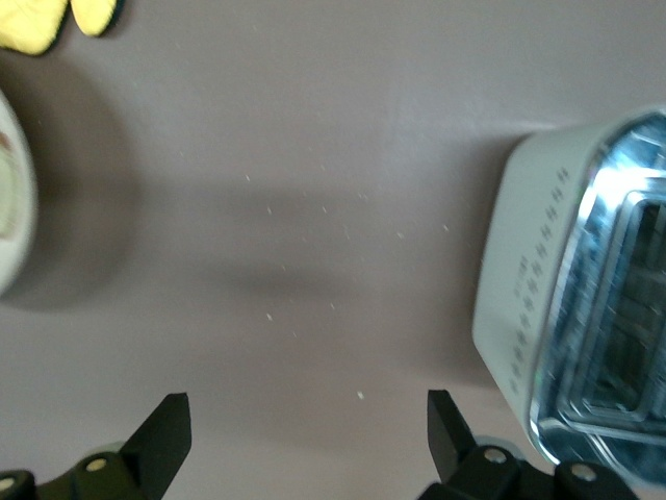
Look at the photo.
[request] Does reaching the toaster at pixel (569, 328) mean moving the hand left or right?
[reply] That's right.
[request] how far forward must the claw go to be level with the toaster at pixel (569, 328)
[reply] Still 90 mm.
